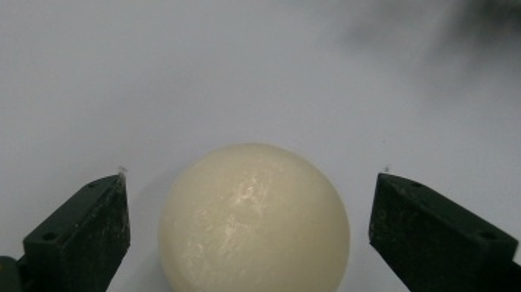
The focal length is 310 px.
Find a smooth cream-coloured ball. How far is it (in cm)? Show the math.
Position in the image: (253, 227)
Opposite edges: (159, 240), (348, 240)
Apparent size = 348 - 159 = 189 px
Real size ~ 6.2 cm
Distance from the camera = focal length * real size / apparent size = 310 * 6.2 / 189 = 10.2 cm
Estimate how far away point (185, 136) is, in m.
0.157
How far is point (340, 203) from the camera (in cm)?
11.0
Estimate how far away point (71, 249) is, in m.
0.067
